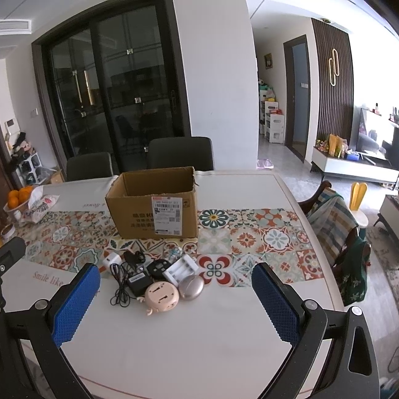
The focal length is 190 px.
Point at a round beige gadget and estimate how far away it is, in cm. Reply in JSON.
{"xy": [161, 296], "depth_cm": 36.2}
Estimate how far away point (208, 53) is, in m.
1.097
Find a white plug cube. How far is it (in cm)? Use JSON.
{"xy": [111, 262], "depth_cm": 43.9}
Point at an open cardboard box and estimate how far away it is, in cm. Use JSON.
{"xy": [154, 205], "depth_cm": 47.1}
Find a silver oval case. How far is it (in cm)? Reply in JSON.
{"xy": [192, 286], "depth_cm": 37.9}
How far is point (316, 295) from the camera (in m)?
0.318
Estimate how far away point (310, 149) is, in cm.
217.2
